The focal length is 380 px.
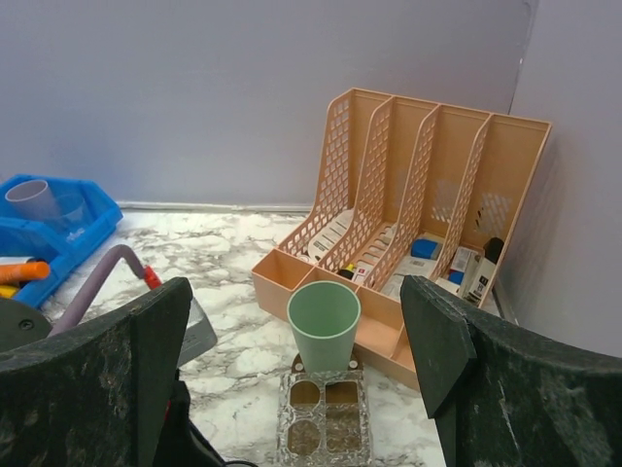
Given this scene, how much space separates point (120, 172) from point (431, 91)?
69.6 centimetres

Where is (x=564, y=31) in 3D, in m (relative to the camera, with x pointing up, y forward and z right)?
(0.289, 0.536, 0.357)

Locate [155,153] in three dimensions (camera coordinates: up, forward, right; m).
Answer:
(0.181, 0.838, -0.347)

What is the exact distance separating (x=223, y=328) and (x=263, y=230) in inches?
10.11

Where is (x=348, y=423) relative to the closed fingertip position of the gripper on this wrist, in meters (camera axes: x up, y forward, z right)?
(-0.182, 0.256, 0.045)

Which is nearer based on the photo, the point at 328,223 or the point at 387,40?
the point at 387,40

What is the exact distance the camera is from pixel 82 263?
2.506 ft

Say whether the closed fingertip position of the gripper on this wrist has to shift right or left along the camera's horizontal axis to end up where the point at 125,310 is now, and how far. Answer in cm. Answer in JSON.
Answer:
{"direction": "left", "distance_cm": 4.4}

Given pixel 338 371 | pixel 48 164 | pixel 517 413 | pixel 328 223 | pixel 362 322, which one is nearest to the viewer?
pixel 517 413

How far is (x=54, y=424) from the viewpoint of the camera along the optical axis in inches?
2.69

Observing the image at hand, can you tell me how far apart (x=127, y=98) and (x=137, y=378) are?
0.800 m

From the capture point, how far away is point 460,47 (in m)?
0.654

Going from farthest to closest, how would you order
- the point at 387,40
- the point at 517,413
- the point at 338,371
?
the point at 387,40 > the point at 338,371 > the point at 517,413

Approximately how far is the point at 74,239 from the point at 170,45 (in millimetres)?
447

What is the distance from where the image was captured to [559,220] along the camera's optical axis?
54.2 cm

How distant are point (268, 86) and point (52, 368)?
0.723m

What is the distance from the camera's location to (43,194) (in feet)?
2.553

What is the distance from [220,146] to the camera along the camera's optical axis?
814mm

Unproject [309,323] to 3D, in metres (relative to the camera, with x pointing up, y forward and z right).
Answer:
(-0.118, 0.512, -0.004)

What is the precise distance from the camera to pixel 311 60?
2.252ft

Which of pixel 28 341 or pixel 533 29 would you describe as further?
pixel 533 29

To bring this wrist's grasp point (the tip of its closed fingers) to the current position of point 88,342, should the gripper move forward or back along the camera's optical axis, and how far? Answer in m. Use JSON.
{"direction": "back", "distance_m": 0.067}

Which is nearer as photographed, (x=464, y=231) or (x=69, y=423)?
(x=69, y=423)

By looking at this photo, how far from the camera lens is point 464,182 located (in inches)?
22.14

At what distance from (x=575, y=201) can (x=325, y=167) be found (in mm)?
382

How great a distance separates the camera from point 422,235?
0.750m

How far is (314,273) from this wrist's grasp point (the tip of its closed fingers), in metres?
0.455
